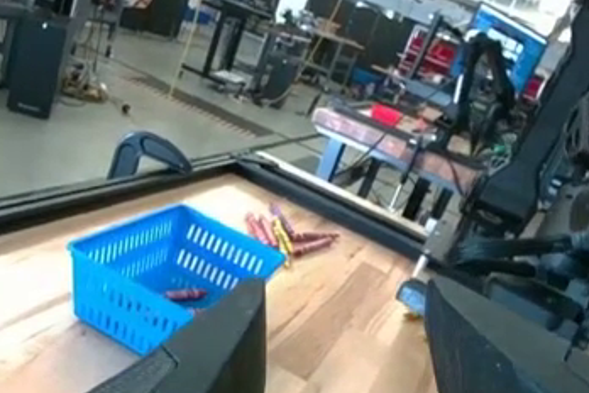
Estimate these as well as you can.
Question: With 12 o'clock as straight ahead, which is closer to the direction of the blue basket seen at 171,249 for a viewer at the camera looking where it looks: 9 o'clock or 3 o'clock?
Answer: 9 o'clock

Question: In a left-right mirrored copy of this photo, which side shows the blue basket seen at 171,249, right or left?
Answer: right

